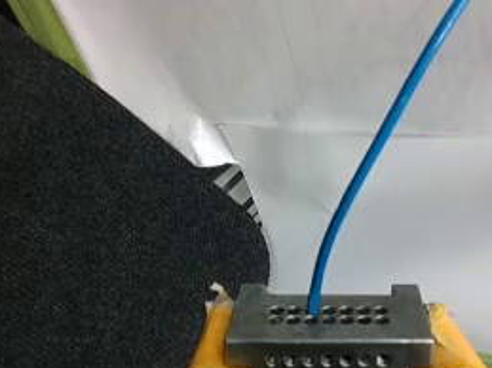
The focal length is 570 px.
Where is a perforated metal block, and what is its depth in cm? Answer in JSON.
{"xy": [331, 329], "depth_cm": 11.8}
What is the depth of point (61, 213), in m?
0.406
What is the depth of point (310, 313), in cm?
12.3
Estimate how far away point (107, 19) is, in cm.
42.0
